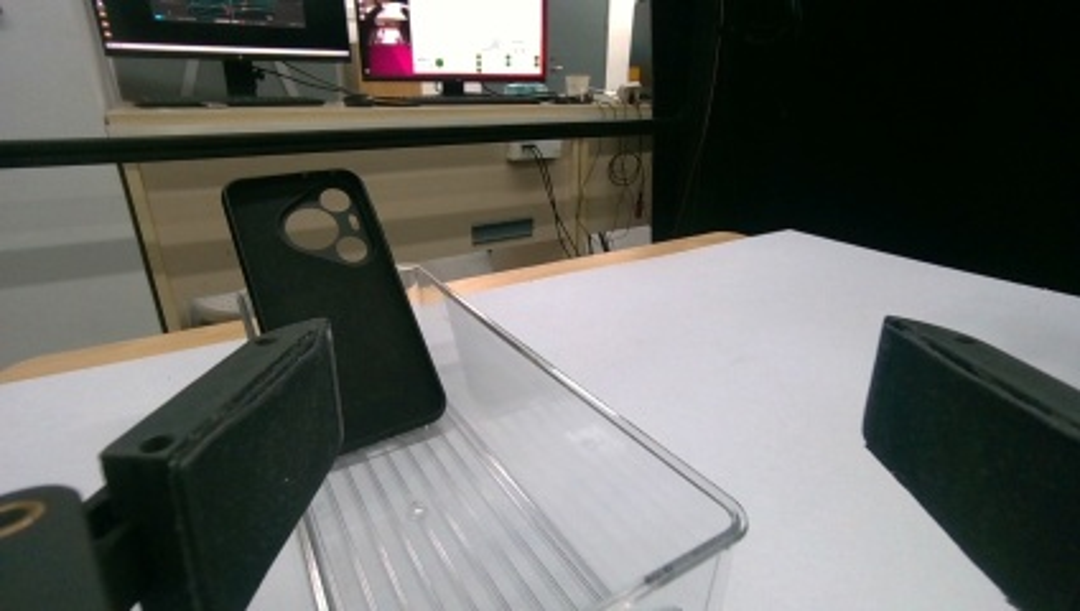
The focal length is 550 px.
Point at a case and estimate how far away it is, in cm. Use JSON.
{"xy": [342, 309], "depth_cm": 30.4}
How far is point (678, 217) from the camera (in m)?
1.586
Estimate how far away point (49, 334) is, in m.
1.145
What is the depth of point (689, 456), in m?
0.280
